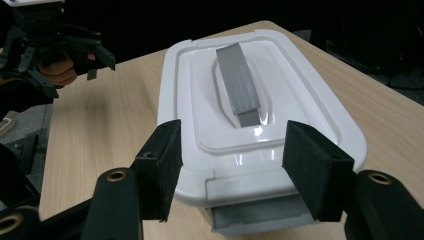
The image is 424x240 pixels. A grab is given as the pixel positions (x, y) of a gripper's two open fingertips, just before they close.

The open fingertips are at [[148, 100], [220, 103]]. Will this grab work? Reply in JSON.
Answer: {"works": false, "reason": "misses"}

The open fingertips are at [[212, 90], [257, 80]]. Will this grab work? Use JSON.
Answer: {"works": true}

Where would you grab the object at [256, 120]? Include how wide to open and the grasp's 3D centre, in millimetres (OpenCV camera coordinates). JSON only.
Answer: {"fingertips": [[213, 95], [261, 86]], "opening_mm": 48, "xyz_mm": [25, -29, 212]}

